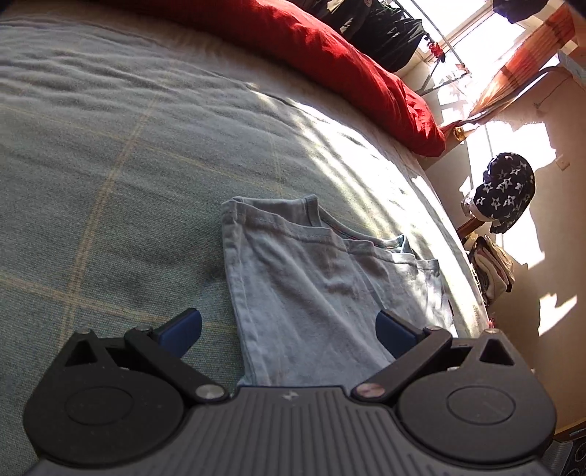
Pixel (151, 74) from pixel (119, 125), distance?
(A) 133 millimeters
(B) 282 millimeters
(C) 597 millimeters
A
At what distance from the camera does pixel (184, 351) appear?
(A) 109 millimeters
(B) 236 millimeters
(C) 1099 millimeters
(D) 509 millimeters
A
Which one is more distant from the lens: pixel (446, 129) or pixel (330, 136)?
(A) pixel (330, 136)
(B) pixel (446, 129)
B
